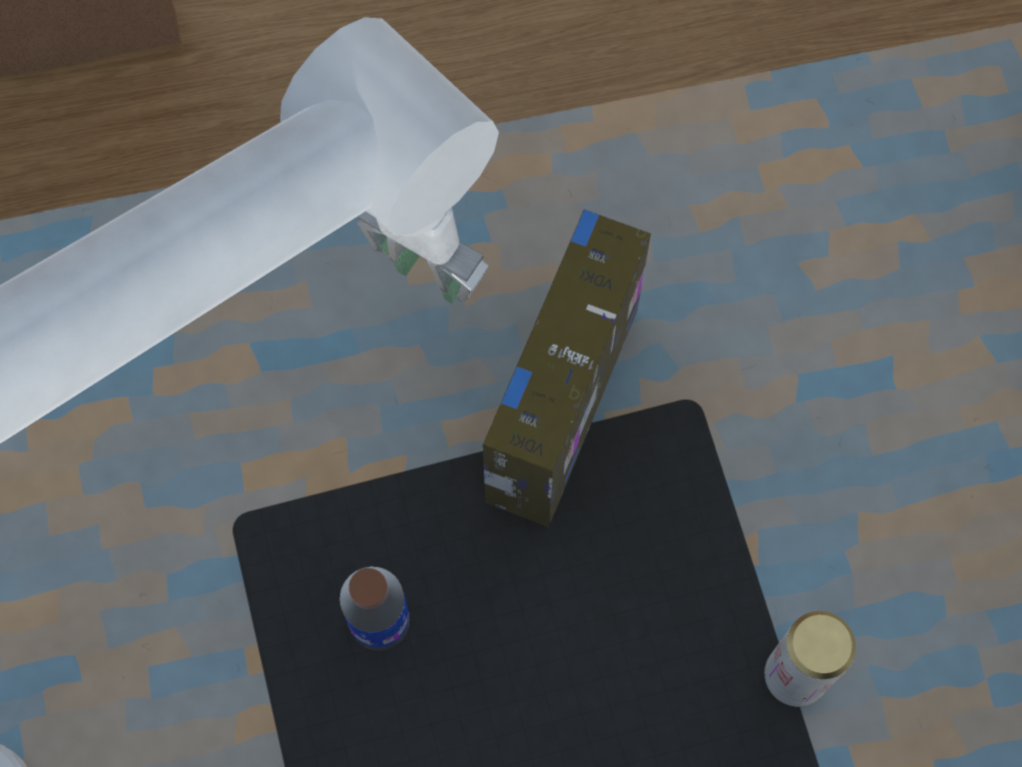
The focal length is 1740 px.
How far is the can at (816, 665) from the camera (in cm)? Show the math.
Actual span ≈ 5.0 cm
Edge pixels: (785, 635), (833, 682)
Span in the image = √((833 - 785)² + (682 - 635)²) = 67 px
Depth = focal length × actual span / span in the image = 1740 × 5.0 / 67 = 129.9 cm
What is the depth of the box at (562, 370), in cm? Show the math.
Actual span ≈ 26.4 cm
Edge pixels: (506, 509), (622, 224)
Span in the image = √((622 - 506)² + (509 - 224)²) = 308 px
Depth = focal length × actual span / span in the image = 1740 × 26.4 / 308 = 149.1 cm
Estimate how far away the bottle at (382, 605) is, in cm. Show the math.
Actual span ≈ 4.9 cm
Edge pixels: (346, 618), (404, 599)
Span in the image = √((404 - 346)² + (618 - 599)²) = 61 px
Depth = focal length × actual span / span in the image = 1740 × 4.9 / 61 = 139.8 cm
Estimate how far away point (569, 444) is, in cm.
139.9
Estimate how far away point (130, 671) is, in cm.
145.9
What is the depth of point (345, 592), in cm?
138.0
